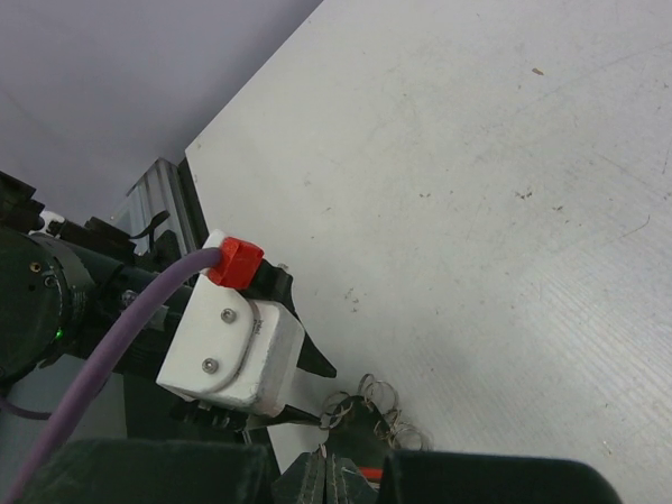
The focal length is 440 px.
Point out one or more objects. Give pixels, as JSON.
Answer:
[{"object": "wire rings", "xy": [378, 402]}]

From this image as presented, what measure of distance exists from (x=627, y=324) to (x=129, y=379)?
0.440 meters

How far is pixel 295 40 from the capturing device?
552 mm

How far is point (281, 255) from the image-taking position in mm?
405

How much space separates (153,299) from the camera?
13.8cm

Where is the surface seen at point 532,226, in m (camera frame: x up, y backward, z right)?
(0.016, -0.277, 0.122)

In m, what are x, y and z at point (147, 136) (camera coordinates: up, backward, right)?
(0.162, -0.608, -0.264)

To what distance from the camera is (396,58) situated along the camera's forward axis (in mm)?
418

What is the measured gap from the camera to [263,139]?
503 millimetres

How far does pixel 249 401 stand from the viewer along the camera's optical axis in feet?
0.525

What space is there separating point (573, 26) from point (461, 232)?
0.172m

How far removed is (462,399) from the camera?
260 millimetres

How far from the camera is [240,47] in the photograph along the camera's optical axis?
58.2 cm

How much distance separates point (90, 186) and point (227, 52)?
273 mm

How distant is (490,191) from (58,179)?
0.571m

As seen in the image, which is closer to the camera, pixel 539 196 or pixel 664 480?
pixel 664 480

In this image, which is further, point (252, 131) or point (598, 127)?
point (252, 131)

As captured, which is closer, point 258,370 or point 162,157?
point 258,370
